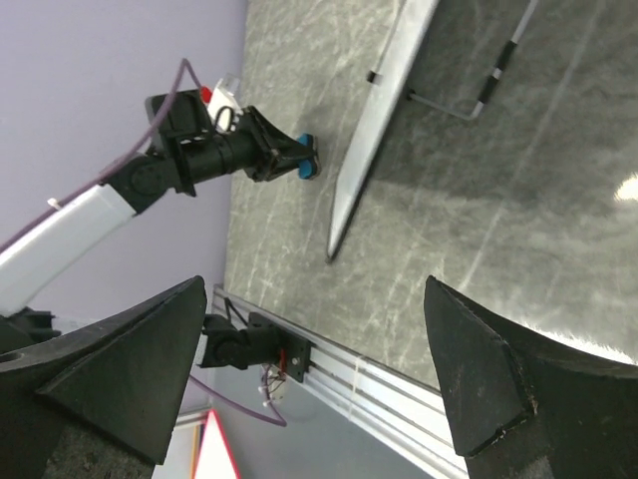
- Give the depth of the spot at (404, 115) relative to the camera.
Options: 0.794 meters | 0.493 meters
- 0.493 meters
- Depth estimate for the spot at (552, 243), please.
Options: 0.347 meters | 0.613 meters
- 0.347 meters
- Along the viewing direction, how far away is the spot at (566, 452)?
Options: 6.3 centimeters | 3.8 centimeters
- 6.3 centimeters
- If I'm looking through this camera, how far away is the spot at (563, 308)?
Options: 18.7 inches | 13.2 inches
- 13.2 inches
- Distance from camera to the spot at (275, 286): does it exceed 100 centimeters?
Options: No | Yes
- No
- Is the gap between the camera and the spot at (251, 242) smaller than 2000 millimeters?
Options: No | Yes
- Yes
